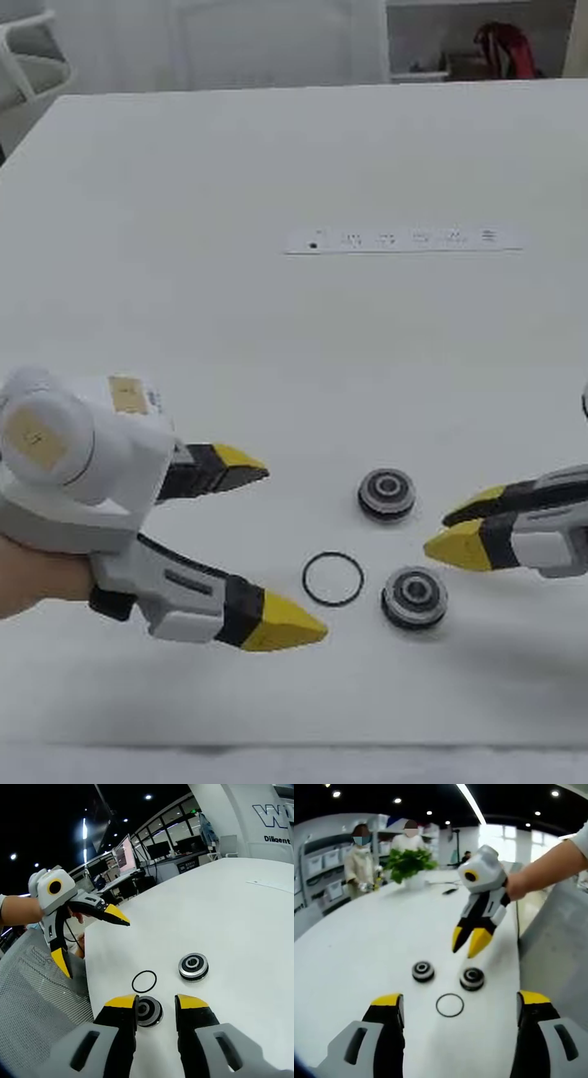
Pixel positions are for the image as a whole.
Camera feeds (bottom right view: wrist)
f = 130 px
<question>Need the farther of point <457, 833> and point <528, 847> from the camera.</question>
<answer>point <528, 847></answer>
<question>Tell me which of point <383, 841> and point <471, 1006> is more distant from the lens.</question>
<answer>point <383, 841></answer>
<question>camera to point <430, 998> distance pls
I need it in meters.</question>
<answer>around 0.19 metres</answer>
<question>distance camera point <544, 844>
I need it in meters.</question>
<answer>around 2.94 metres</answer>
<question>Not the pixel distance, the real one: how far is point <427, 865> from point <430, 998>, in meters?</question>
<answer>around 0.76 metres</answer>
